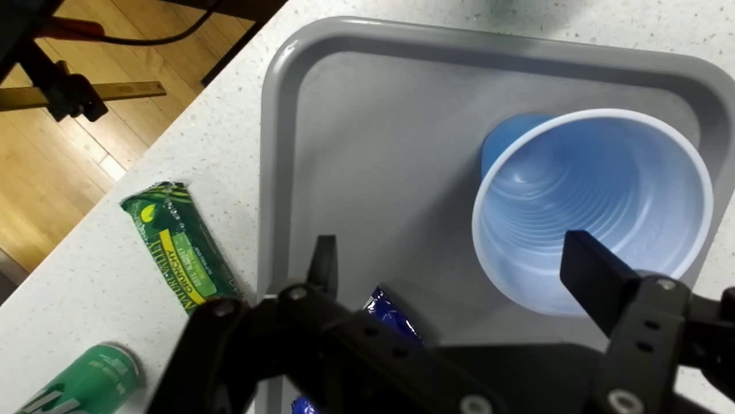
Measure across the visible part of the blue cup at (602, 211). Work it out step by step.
True size ≈ 9.3 cm
Endpoints: (471, 222), (712, 203)
Apparent size = sqrt((712 - 471)^2 + (222 - 203)^2) = 242 px
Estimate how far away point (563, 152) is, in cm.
27.3
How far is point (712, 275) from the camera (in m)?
0.298
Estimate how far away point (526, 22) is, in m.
0.261
